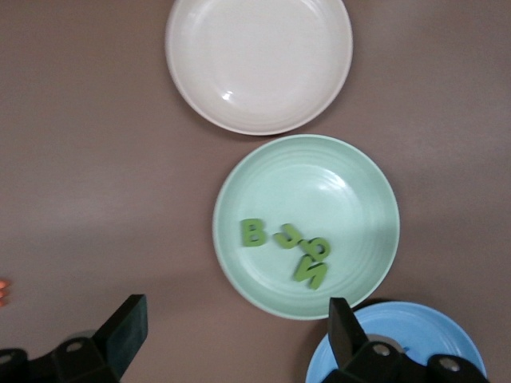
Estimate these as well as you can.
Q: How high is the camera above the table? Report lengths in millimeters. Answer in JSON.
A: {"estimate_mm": 354}
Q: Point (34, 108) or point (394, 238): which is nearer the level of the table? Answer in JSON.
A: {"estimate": "point (34, 108)"}
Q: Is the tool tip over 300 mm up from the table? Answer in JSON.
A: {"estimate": false}
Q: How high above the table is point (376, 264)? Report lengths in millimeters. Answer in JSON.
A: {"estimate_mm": 18}
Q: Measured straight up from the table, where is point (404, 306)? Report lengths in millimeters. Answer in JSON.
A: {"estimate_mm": 23}
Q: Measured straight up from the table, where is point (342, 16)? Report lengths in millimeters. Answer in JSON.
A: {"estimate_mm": 18}
